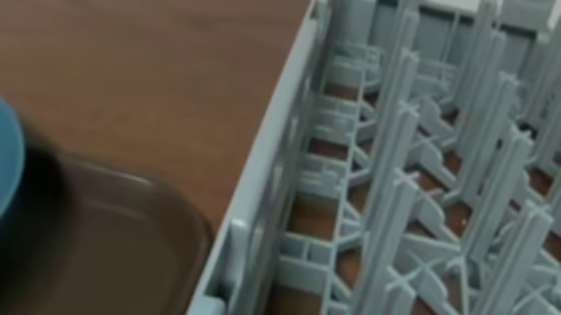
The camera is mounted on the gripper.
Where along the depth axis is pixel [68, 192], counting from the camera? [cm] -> 34.0 centimeters.
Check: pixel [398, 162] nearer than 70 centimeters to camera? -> Yes.
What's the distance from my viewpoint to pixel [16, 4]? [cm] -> 49.7 centimeters.
